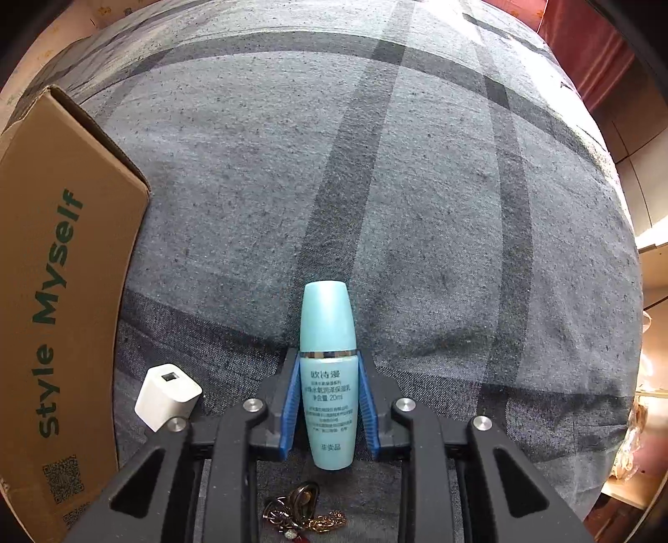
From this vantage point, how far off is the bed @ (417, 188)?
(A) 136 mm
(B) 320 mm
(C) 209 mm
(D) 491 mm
(A)
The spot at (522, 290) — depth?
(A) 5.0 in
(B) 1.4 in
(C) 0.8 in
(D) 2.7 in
(A)
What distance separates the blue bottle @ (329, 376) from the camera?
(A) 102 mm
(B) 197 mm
(A)
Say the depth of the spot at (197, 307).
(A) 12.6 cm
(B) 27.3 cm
(A)
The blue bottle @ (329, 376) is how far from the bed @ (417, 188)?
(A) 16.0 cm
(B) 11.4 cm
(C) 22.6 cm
(B)
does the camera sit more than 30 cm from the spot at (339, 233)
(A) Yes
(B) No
(B)
